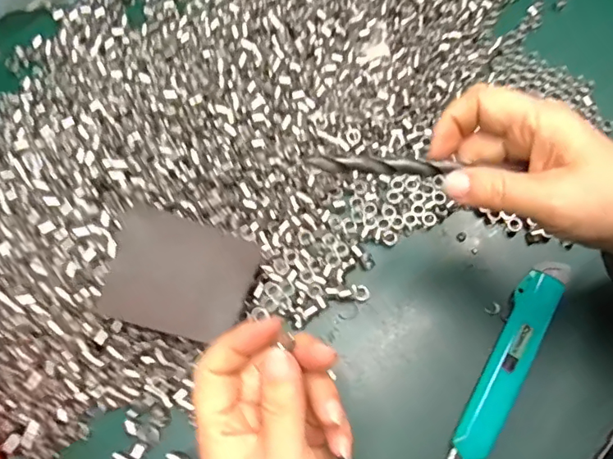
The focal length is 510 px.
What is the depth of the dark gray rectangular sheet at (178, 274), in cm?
30.6
